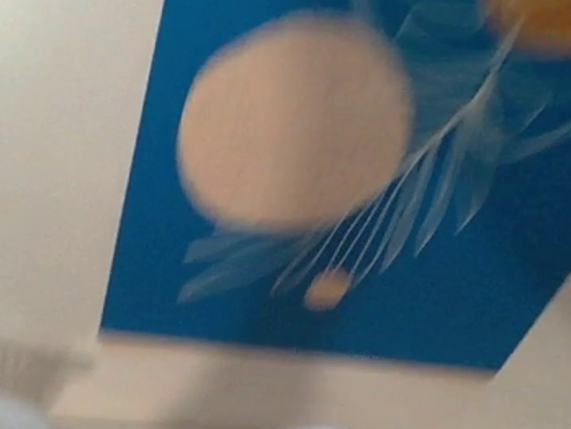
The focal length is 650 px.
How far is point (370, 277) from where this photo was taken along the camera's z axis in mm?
568

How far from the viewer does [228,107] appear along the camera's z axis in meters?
0.452

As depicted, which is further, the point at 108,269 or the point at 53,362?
the point at 53,362

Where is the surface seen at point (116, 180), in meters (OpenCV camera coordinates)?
(-0.124, -0.024, 0.471)

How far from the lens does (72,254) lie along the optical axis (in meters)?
0.503

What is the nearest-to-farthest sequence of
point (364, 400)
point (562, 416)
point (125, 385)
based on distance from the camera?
point (125, 385) → point (364, 400) → point (562, 416)

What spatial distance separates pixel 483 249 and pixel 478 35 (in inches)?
7.79

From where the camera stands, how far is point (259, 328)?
583 millimetres

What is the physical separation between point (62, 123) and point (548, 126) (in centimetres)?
36.2

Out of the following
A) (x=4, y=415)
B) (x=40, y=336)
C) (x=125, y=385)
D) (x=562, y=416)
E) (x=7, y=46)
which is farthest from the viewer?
(x=562, y=416)

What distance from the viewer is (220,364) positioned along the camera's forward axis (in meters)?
0.603

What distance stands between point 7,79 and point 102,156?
3.17 inches

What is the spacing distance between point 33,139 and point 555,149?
0.396 meters

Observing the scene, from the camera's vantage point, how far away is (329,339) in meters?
0.607

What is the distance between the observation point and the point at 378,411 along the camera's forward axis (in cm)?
68.5

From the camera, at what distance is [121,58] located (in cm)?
42.0

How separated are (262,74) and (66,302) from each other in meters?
0.253

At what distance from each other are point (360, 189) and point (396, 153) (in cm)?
4.0

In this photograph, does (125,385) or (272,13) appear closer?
(272,13)

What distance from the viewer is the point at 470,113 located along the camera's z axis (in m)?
0.487

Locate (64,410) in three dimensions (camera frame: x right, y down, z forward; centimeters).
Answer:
(-21.4, 18.9, 60.4)

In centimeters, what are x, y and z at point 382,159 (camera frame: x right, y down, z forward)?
(7.3, -4.1, 49.9)

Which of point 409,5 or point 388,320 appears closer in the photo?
point 409,5
